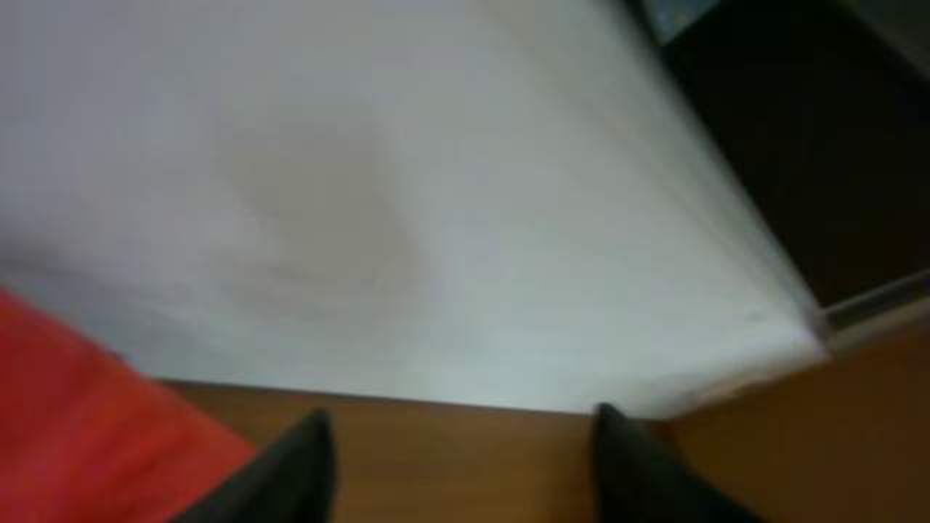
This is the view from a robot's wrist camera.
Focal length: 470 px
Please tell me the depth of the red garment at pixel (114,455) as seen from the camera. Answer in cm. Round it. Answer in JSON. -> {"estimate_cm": 20}
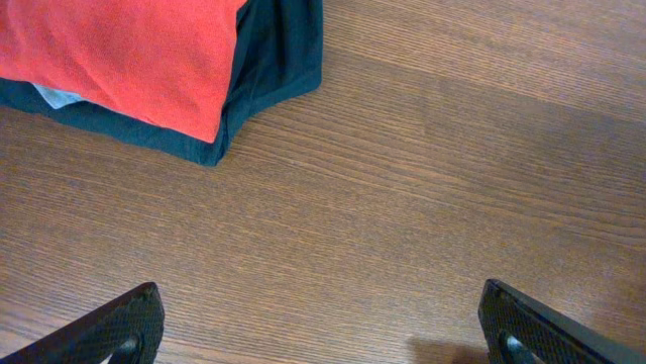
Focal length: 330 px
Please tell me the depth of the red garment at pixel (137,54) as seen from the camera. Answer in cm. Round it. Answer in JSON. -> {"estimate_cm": 16}
